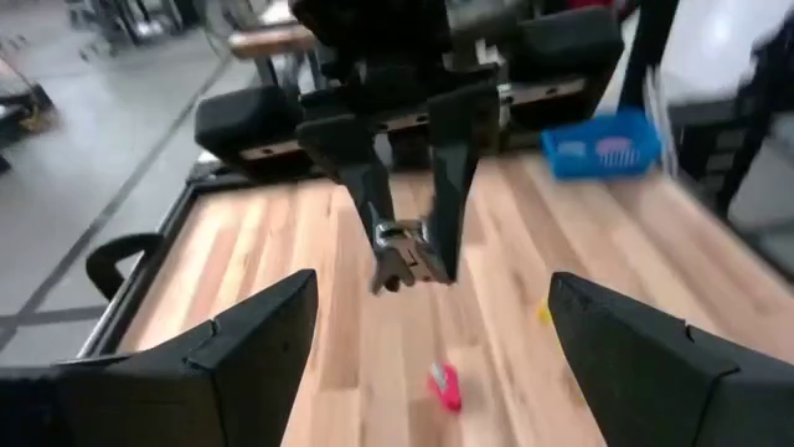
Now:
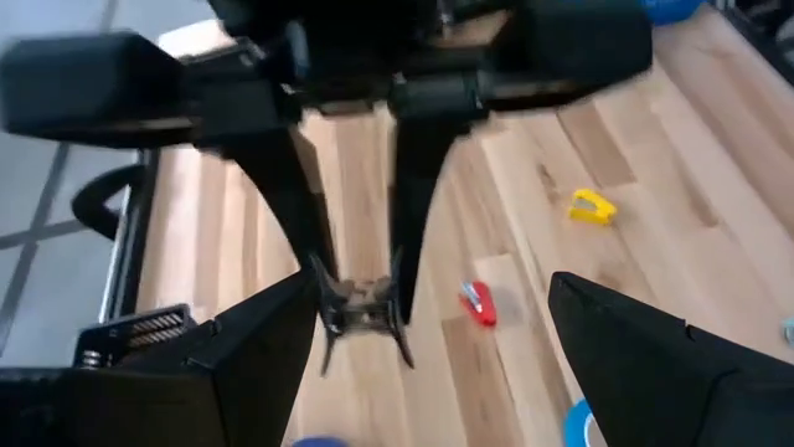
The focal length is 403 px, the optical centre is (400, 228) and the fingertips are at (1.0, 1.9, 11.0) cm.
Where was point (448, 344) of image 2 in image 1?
[411, 425]
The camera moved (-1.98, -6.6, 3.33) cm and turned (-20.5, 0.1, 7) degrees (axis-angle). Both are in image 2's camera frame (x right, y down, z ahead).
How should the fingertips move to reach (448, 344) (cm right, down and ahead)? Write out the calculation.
Match in image 1: (411, 425)
Lens distortion: small
Corrected for the turn = (411, 425) rotated by (20.5, -0.1, -7) degrees = (423, 265)
Shift in y = 265 − 344 = -79 px
Pixels from centre = 265 − 228 = 37 px
Depth = (focal length × move down − pixels from centre × move ahead) / shift = (403 × (-6.6) − 37 × 3.33) / (-79) = (-2659.8 − 123.21) / (-79) = -2783.01 / (-79) = 35.2 cm
Right of the camera = (x − centre x) × depth / focal length = (448 − 400) × 35.2 / 403 = 4.2 cm
Down from the camera = (y − centre y) × depth / focal length = (344 − 228) × 35.2 / 403 = 10.1 cm
Offset = (right, down, depth) − fingertips = (4.2, 10.1, 35.2) − (1.0, 1.9, 11.0) = (3.2, 8.2, 24.2) cm
Would the fingertips close on that exact spot? no
